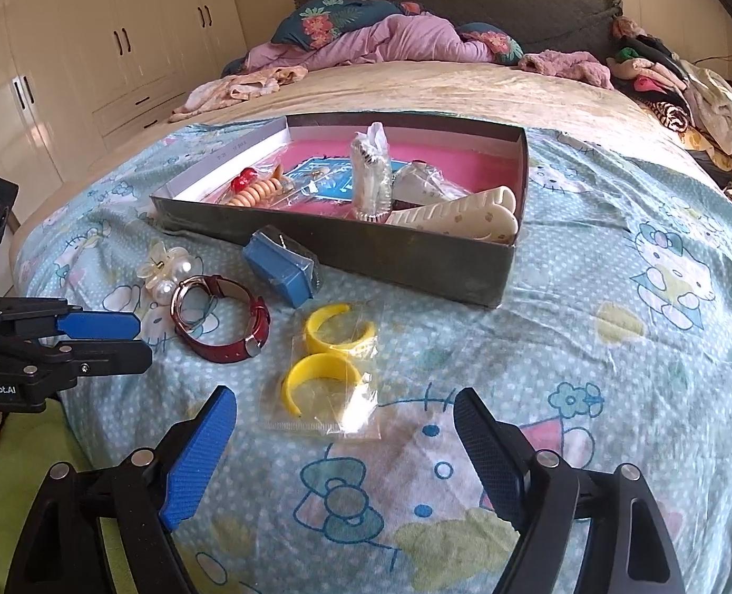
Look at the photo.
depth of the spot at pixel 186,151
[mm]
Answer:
around 475 millimetres
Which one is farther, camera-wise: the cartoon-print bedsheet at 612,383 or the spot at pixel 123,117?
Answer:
the spot at pixel 123,117
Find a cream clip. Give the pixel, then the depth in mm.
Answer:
459,215, 151 millimetres
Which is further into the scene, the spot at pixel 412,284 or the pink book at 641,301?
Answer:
I can't find the pink book in this picture.
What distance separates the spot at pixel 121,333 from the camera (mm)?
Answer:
around 170 millimetres
